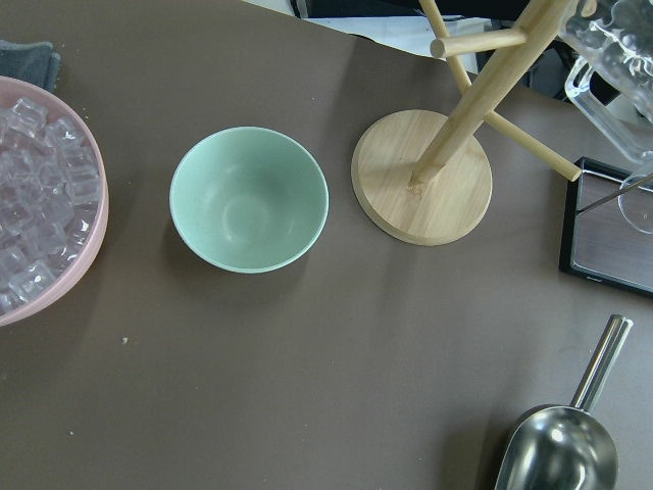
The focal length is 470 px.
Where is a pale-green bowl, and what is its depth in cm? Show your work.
Position in the image: (250, 193)
Edge pixels: (195, 145), (303, 253)
Apparent size = sqrt((303 - 195)^2 + (253 - 145)^2) = 153 px
Real size ≈ 13.3 cm
Distance from the camera = focal length * real size / apparent size = 470 * 13.3 / 153 = 40.9 cm
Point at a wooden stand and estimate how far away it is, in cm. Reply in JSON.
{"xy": [420, 167], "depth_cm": 46.1}
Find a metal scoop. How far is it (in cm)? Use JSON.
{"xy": [561, 449], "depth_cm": 41.3}
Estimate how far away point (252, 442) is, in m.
0.400
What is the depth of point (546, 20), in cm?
26.8
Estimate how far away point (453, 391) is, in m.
0.438
